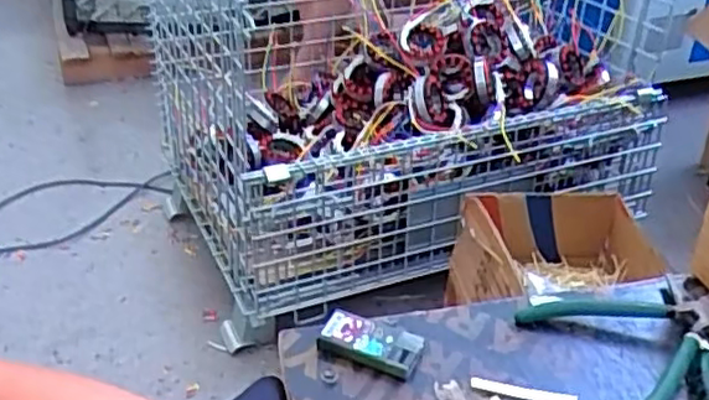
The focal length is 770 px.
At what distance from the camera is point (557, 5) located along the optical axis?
5.195 ft

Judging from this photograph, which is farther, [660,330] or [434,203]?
[434,203]

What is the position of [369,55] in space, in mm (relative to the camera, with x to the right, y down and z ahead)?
(30, -285, 1508)

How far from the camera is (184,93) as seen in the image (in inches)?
60.23

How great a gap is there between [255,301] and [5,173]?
949 mm

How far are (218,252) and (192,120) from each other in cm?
28.5

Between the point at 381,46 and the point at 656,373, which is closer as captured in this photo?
the point at 656,373

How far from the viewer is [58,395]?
363 millimetres

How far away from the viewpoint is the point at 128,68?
2.342m

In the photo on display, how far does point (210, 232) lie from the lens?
4.786 feet

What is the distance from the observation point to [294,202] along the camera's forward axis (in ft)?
3.891

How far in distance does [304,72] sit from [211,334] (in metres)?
0.705

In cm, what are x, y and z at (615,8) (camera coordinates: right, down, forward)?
(50.6, -37.3, 151.2)

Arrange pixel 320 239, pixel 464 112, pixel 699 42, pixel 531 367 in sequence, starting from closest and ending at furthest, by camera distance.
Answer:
pixel 531 367 < pixel 320 239 < pixel 464 112 < pixel 699 42

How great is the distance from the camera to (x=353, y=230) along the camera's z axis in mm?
1276

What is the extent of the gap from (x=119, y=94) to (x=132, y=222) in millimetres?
730

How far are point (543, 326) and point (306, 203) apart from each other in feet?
2.237

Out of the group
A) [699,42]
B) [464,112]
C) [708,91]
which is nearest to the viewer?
[464,112]

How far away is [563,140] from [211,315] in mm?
711

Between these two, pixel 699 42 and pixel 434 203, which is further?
pixel 699 42

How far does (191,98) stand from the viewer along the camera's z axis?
1488 millimetres

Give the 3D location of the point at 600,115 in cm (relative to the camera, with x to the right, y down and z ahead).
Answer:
(42.4, -14.6, 134.4)

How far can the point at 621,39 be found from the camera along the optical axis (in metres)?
1.479
